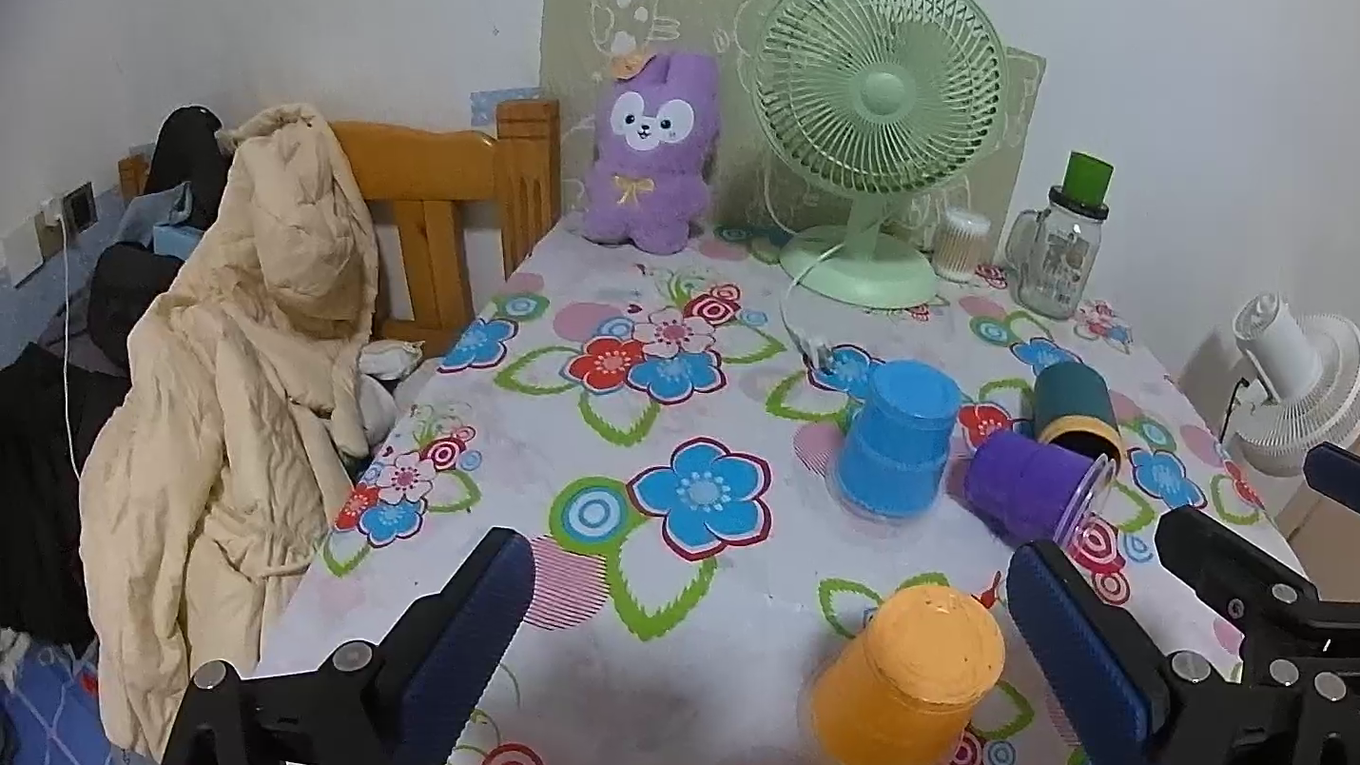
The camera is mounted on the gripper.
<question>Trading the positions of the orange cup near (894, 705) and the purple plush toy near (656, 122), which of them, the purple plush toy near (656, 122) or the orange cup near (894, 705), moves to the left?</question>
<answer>the orange cup</answer>
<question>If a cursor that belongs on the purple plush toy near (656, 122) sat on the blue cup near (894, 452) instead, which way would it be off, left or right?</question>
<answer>right</answer>
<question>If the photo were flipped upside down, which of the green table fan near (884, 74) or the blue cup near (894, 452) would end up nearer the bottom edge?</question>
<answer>the green table fan</answer>
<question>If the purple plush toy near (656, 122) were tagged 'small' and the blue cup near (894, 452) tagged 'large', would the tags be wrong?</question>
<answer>yes</answer>
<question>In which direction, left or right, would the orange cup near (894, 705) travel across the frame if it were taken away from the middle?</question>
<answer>right</answer>
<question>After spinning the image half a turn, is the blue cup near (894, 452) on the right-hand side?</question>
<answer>no</answer>
